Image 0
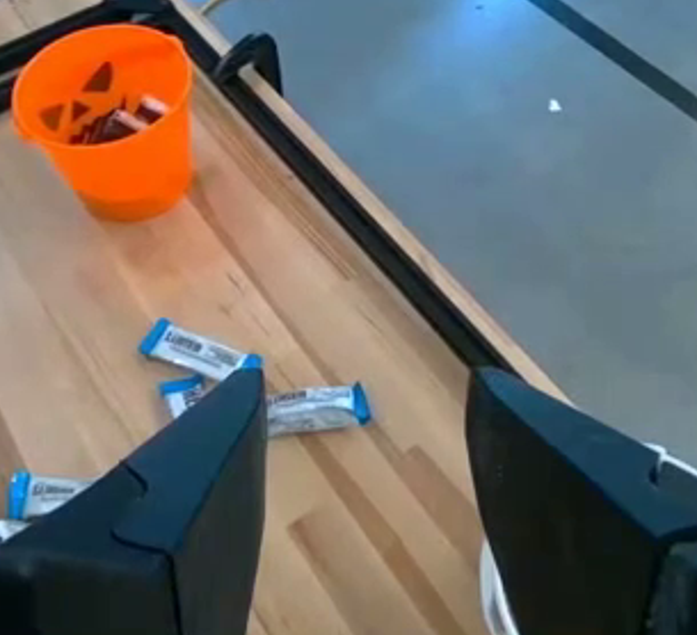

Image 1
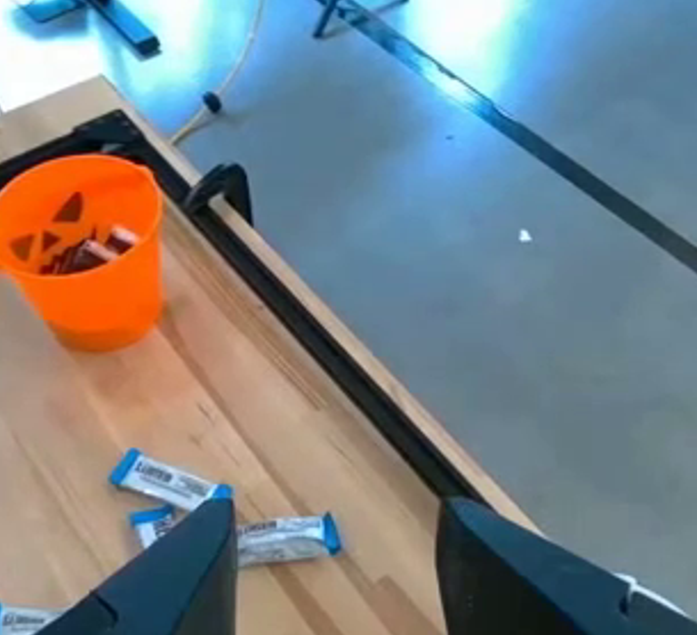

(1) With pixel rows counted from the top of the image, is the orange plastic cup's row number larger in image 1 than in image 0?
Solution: yes
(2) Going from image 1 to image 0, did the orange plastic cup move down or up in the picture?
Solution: up
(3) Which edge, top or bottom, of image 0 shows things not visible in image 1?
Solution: bottom
